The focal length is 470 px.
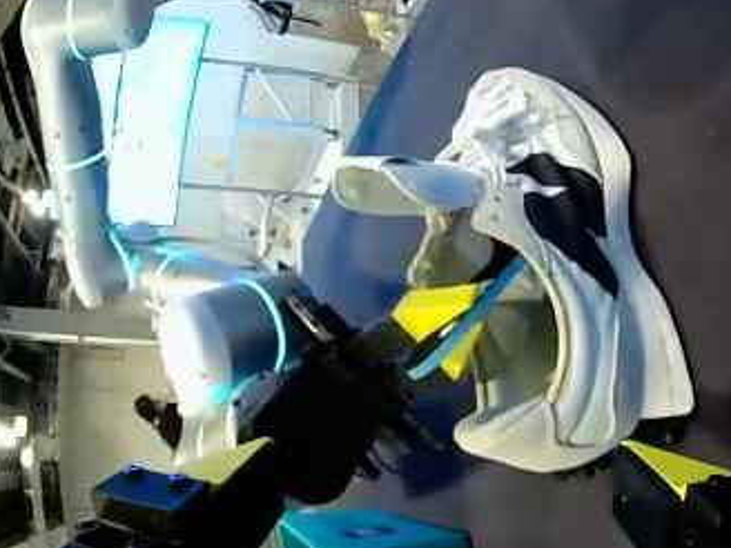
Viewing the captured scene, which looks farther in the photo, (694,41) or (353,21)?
(353,21)

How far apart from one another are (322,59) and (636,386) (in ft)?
12.227

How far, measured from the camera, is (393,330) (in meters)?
0.241

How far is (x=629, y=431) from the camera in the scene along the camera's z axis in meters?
0.198

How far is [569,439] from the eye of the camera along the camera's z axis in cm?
19.2

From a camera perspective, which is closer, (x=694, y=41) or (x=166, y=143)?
(x=694, y=41)

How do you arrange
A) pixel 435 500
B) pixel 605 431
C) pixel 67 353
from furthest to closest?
pixel 67 353 > pixel 435 500 > pixel 605 431

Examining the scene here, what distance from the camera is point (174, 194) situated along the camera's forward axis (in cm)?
201.4

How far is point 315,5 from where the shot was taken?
2.837 m

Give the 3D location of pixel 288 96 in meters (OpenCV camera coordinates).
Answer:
(-0.642, -1.379, 3.510)

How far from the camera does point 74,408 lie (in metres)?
5.950

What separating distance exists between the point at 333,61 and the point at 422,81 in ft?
10.763

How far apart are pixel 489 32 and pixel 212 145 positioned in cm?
376.5

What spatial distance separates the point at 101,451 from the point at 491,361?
748.5 centimetres

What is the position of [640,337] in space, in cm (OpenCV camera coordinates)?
(14.0, 3.4, 21.1)

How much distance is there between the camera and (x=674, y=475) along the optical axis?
64 millimetres

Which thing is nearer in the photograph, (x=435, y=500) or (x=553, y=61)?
(x=553, y=61)

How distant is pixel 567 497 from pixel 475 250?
198 millimetres

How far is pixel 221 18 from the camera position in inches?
118.69

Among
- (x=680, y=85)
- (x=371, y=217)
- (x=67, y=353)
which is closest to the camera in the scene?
(x=680, y=85)

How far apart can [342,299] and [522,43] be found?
55.6cm

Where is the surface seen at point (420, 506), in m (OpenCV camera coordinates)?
(0.056, 0.274, 0.505)

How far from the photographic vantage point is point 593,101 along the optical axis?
285 mm
